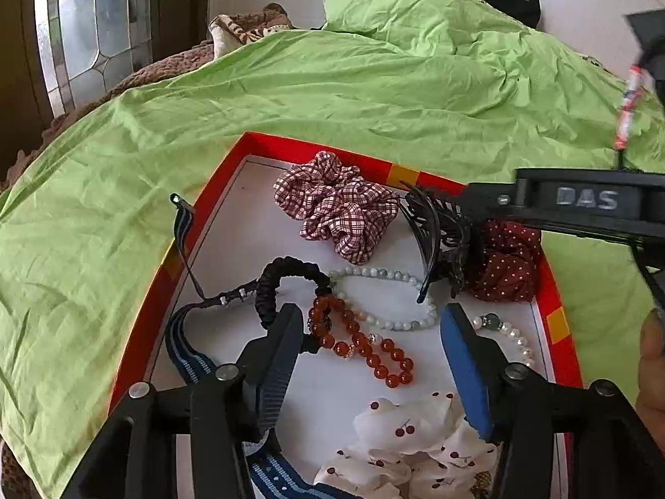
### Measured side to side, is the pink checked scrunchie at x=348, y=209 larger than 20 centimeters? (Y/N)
N

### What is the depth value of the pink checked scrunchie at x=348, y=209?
Approximately 19.6 centimeters

